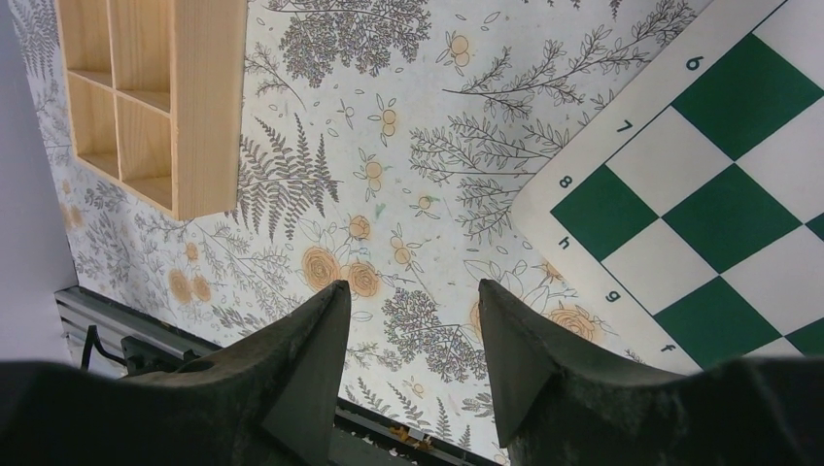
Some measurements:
<question>Sideways adjustment for the checkered board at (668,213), in centimeters? A rough figure will do. Use signs: + is left.</question>
<answer>-12</answer>
<question>Along the approach axis only, how far from the fingertips to the checkered board, in centimeters? A rough figure will do.</question>
<answer>6</answer>
<question>Along the approach direction, how far is the floral cloth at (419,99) past the fingertips, in centimeters? A rough figure will do.</question>
<answer>14</answer>
